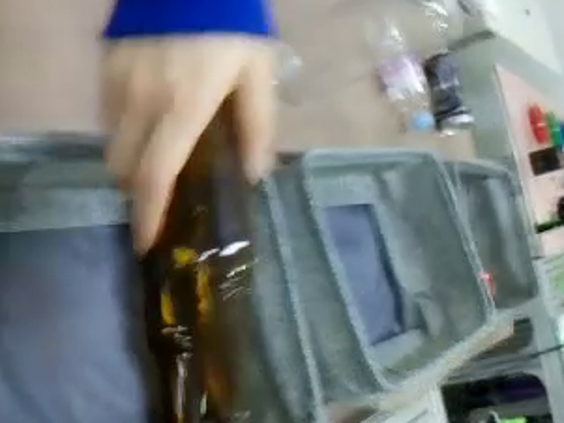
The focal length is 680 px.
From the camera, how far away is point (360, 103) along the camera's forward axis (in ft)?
2.88

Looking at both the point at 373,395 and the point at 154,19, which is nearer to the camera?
the point at 154,19

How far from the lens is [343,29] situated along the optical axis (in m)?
0.68

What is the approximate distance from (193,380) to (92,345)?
2.95 inches

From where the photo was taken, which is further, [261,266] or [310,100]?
[310,100]

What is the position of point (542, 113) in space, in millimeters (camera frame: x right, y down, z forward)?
(920, -360, 2276)

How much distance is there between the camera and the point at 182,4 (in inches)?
13.13

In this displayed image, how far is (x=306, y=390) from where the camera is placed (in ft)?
1.65

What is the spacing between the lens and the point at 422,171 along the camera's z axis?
0.79 metres

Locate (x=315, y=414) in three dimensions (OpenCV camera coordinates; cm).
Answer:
(2.6, 15.3, 49.5)

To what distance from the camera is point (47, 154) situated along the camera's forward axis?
368mm

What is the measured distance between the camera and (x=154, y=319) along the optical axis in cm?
47.5

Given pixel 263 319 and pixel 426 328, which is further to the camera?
pixel 426 328

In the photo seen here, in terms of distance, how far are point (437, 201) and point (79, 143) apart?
0.51 metres

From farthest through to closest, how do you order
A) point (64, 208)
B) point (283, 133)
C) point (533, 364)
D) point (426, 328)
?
point (533, 364) > point (426, 328) > point (283, 133) > point (64, 208)

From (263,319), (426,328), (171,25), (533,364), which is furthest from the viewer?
(533,364)

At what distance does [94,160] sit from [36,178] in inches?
1.92

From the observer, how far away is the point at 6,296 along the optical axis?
39.7 centimetres

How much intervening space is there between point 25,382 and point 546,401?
6.497ft

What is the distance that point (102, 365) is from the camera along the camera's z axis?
44.3 centimetres

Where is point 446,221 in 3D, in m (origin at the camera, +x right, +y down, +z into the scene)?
(0.194, 0.010, 0.785)

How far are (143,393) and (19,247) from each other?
138 mm

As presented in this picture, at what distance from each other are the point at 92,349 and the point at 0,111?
17.4cm
